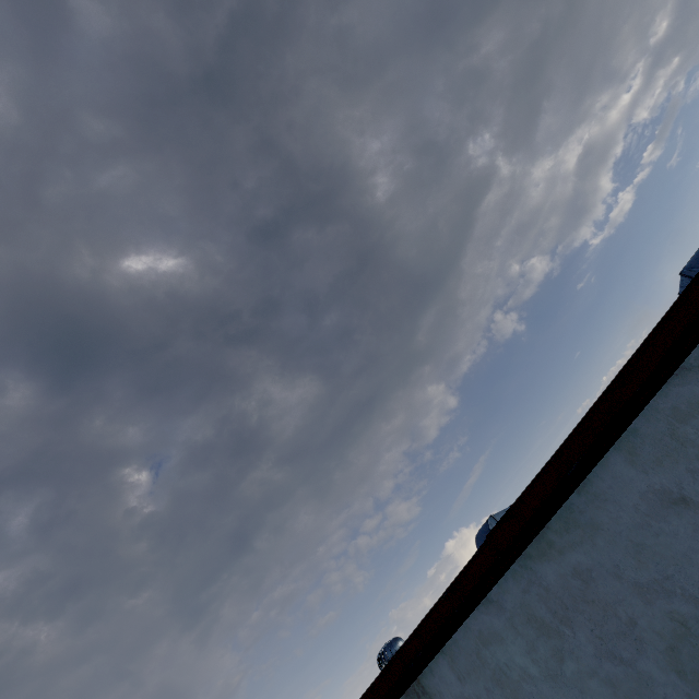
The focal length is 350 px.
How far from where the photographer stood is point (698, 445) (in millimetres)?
2420

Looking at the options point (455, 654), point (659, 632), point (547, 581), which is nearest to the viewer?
point (659, 632)

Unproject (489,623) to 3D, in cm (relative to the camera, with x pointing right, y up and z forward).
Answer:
(125, -244, 311)

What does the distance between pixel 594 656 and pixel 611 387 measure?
2.02m

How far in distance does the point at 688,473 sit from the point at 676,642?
3.68 feet

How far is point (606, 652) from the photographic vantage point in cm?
257

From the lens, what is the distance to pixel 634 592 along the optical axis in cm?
252

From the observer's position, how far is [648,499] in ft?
8.36

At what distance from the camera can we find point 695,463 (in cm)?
242

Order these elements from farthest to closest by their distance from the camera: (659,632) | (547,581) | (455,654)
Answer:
1. (455,654)
2. (547,581)
3. (659,632)

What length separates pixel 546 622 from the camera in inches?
112

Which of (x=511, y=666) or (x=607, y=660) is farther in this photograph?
(x=511, y=666)

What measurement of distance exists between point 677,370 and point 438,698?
3587 mm

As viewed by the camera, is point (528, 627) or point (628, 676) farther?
point (528, 627)

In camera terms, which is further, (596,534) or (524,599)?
(524,599)

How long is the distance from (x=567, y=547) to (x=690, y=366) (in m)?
1.66

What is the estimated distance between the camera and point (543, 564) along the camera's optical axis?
2.91 meters

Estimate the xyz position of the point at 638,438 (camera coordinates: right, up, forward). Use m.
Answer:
(2.18, -0.67, 2.63)

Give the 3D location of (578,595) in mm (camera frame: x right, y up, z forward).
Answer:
(1786, -1923, 2729)

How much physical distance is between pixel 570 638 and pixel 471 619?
0.82 metres

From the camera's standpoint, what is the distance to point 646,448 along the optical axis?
8.52 feet

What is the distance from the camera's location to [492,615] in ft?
10.2

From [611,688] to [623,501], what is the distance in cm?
132
